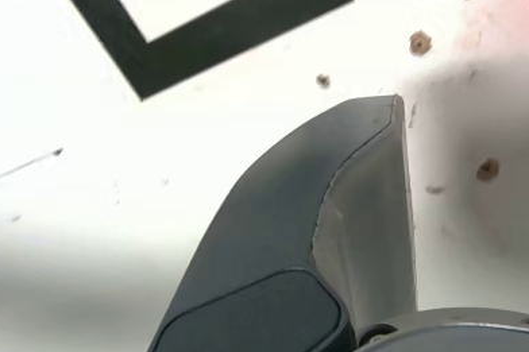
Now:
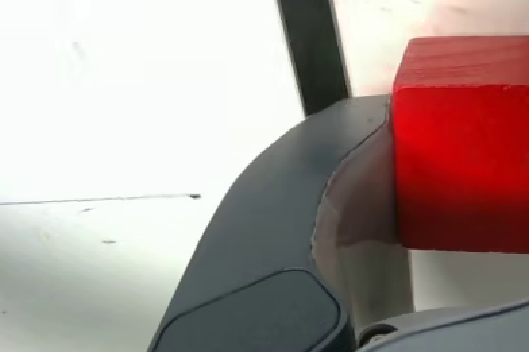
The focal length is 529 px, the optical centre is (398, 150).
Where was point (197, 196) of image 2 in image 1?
[59, 151]
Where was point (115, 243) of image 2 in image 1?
[20, 219]
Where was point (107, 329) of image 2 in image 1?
[52, 305]
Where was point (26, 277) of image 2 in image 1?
out of view
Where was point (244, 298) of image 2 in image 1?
on the gripper
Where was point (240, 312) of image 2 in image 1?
on the gripper
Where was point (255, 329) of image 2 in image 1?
on the gripper
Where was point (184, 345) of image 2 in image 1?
on the gripper
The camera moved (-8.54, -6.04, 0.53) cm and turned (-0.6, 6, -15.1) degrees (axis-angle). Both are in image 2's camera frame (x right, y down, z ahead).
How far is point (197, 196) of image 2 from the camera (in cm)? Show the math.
Same point in image 1: (59, 151)
Lens distortion: small
With the camera's turn undone = (59, 151) rotated by (0.6, -6, 15.1) degrees = (-11, 42)
Parallax in x = -11 − 197 = -208 px
Pixels from centre = -11 − 398 = -409 px
Depth = (focal length × move right − pixels from centre × move ahead) ÷ parallax = (529 × (-8.54) − (-409) × 0.53) ÷ (-208) = (-4517.66 − (-216.77)) ÷ (-208) = -4300.89 ÷ (-208) = 20.7 cm
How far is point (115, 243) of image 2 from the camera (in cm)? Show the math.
Same point in image 1: (20, 219)
Lens distortion: small
With the camera's turn undone = (20, 219) rotated by (0.6, -6, 15.1) degrees = (-75, 102)
Parallax in x = -75 − 115 = -190 px
Pixels from centre = -75 − 398 = -473 px
Depth = (focal length × move right − pixels from centre × move ahead) ÷ parallax = (529 × (-8.54) − (-473) × 0.53) ÷ (-190) = (-4517.66 − (-250.69)) ÷ (-190) = -4266.97 ÷ (-190) = 22.5 cm
